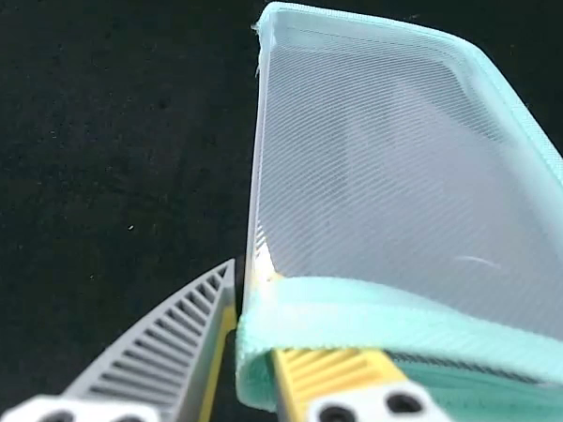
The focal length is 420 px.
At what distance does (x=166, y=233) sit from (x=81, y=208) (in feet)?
0.181

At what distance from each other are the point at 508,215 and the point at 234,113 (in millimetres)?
165

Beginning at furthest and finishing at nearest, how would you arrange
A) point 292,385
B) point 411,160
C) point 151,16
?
1. point 151,16
2. point 411,160
3. point 292,385

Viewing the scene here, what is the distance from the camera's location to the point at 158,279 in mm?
233

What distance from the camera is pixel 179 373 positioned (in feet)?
0.289

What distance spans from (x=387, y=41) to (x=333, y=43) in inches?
1.30

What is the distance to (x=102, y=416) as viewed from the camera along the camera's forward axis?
0.071 meters

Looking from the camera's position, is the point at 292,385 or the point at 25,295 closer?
the point at 292,385

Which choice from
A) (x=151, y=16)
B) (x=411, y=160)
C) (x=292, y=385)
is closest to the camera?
(x=292, y=385)

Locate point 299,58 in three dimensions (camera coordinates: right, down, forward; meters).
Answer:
(0.011, -0.094, 0.260)

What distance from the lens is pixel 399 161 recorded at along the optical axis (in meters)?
0.213

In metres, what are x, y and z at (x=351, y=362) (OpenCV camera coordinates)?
(0.014, 0.031, 0.086)

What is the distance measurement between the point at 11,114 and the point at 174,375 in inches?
10.33

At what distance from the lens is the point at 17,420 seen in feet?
0.227

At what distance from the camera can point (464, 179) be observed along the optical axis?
0.207 m

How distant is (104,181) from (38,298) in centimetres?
7.5

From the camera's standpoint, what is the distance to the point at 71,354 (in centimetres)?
22.0

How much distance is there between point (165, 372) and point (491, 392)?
0.084m

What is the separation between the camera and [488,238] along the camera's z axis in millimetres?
191

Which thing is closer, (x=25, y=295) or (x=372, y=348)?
(x=372, y=348)

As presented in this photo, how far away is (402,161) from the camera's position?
0.699ft

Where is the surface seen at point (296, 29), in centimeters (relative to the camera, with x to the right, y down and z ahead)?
(1.0, -11.4, 26.7)

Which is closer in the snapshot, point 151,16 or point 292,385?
point 292,385
